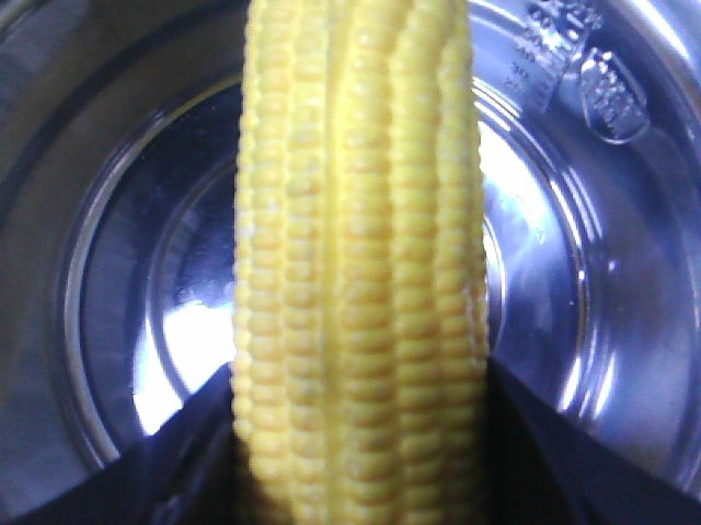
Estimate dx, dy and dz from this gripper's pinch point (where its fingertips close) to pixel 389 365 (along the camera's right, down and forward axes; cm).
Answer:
(0.3, -1.5, -3.9)

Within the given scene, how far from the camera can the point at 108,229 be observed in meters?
0.190

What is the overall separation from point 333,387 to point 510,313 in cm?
10.7

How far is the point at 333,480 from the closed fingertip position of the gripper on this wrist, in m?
0.041

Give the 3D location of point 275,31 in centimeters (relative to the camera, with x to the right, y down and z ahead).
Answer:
(-1.2, -3.6, 8.8)

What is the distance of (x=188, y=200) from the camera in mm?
203

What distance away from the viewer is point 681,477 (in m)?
0.114

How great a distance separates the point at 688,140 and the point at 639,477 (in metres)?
0.095

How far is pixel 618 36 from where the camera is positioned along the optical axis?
13.9 centimetres

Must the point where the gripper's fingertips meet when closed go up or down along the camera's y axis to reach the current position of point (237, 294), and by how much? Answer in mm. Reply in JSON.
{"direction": "up", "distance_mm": 25}

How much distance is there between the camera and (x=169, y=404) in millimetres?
186

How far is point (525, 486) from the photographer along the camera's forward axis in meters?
0.068

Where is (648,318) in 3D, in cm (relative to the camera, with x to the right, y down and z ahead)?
(7.8, 1.8, 14.1)

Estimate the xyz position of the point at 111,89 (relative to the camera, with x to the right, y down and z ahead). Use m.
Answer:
(-0.075, -0.051, 0.173)

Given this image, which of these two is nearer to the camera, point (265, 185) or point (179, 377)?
point (265, 185)

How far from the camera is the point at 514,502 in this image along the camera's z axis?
64 millimetres

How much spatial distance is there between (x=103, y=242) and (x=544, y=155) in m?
0.148

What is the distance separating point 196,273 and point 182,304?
0.012m

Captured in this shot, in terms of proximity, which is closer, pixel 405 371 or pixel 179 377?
pixel 405 371

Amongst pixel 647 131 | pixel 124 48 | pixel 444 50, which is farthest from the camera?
pixel 124 48

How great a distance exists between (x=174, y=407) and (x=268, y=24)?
0.141m

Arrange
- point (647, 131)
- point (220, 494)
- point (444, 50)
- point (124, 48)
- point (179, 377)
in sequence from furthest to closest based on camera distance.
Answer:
point (179, 377) > point (124, 48) > point (647, 131) > point (444, 50) > point (220, 494)

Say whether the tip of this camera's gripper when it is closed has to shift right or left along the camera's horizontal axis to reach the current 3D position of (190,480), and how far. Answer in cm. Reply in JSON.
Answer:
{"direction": "left", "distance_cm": 2.3}

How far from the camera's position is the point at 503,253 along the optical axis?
0.171 meters

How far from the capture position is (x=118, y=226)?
191 millimetres

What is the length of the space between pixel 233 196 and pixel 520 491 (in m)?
0.163

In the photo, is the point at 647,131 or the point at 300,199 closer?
the point at 300,199
